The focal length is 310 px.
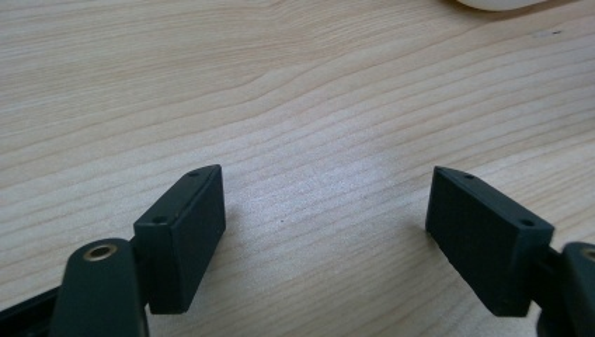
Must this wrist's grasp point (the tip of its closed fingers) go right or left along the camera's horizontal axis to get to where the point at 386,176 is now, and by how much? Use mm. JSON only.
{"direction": "right", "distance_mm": 25}

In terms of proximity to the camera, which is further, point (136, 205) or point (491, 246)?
point (136, 205)

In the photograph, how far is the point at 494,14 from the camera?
0.542 feet

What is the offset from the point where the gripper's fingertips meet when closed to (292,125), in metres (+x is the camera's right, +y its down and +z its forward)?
(-0.012, -0.025, 0.014)

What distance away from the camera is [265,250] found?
0.103 m

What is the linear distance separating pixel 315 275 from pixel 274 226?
0.85 inches

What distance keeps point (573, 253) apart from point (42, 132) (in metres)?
0.174

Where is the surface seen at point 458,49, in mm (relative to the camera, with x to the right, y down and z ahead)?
(80, -59, 151)

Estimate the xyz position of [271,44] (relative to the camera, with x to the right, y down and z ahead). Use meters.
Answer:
(-0.013, -0.061, 0.149)

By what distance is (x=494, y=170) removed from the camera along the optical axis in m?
0.119

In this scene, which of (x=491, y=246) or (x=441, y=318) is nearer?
(x=491, y=246)

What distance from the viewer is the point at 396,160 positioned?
120 millimetres

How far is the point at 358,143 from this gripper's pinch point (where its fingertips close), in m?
0.025

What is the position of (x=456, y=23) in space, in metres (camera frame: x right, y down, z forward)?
(0.085, -0.078, 0.161)

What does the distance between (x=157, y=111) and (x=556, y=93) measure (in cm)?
17.9

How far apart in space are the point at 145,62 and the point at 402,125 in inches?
4.75

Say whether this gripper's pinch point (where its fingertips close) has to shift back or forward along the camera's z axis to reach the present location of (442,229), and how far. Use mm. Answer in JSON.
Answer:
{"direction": "back", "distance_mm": 27}

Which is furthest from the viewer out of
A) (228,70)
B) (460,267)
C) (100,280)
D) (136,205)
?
(228,70)

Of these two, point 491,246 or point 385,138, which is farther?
point 385,138

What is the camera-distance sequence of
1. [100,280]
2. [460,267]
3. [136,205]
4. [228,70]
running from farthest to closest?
[228,70], [136,205], [460,267], [100,280]

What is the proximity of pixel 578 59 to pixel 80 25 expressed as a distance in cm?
24.9

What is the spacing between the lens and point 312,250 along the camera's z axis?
4.07 inches

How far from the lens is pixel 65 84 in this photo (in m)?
0.136

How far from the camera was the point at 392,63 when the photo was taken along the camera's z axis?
0.477 ft

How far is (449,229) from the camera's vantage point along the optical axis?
8.3 centimetres

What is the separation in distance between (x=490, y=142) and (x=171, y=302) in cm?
12.8

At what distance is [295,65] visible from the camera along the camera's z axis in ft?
0.470
